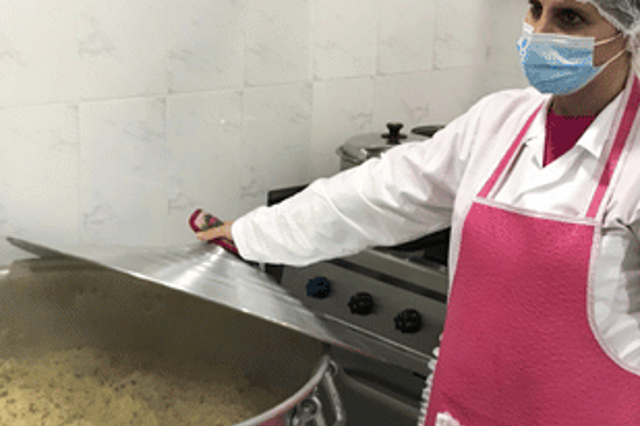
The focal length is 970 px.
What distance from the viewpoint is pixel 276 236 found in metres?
1.59

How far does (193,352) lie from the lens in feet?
6.03

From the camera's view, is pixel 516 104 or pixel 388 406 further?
pixel 388 406

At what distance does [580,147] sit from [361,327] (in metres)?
0.87

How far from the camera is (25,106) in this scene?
184 cm

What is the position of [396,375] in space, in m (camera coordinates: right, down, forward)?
(0.16, 0.34, 2.05)

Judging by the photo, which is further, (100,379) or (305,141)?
(305,141)

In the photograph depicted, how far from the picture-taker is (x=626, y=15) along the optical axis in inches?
49.1

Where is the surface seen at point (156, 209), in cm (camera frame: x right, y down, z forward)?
(-36, -1, 210)

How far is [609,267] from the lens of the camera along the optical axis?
49.2 inches

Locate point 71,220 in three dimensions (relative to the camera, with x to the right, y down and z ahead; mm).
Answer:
(-512, 14, 1958)

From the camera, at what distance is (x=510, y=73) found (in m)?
2.68

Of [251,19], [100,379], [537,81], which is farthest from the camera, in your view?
[251,19]

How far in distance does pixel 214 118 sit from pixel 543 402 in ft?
3.62

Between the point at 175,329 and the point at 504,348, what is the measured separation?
2.42 feet

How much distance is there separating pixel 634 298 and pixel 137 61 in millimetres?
1129

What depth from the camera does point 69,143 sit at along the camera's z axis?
1.92 m

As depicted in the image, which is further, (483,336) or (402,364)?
(402,364)

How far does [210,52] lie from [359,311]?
642 millimetres

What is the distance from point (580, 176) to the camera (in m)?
1.30

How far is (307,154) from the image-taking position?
93.4 inches

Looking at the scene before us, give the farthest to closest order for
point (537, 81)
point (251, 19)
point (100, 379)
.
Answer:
point (251, 19), point (100, 379), point (537, 81)

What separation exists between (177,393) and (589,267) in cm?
83
